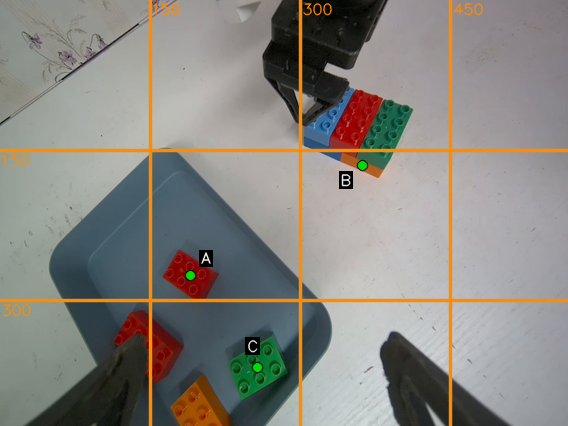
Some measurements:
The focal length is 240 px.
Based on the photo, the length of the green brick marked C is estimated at 2 inches.
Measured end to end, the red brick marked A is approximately 2 inches.
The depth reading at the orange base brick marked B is 10 inches.
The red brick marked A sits 10 inches from the camera.
